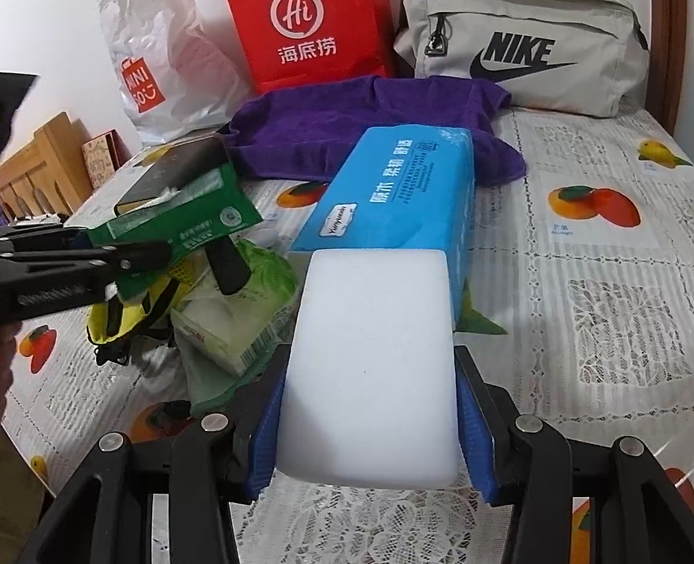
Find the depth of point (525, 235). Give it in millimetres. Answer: About 238 millimetres.
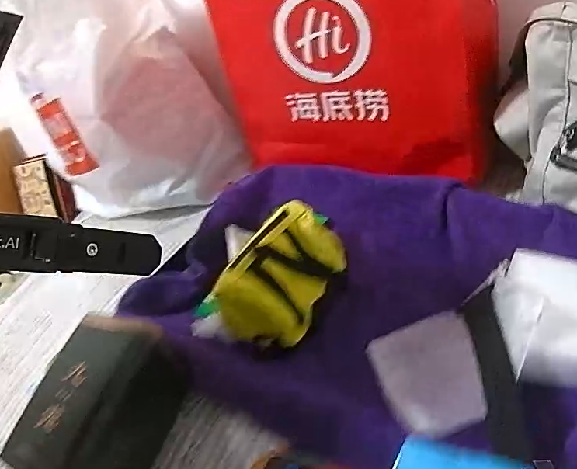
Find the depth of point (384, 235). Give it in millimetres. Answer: About 371 millimetres.
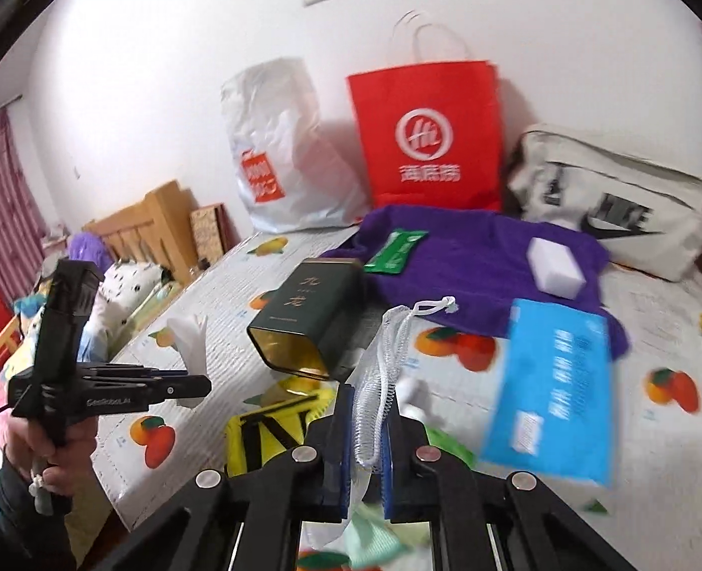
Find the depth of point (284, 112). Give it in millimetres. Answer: About 440 millimetres.
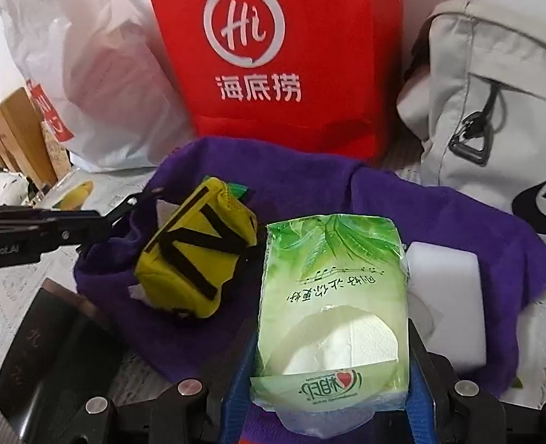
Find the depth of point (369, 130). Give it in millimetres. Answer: About 276 millimetres.
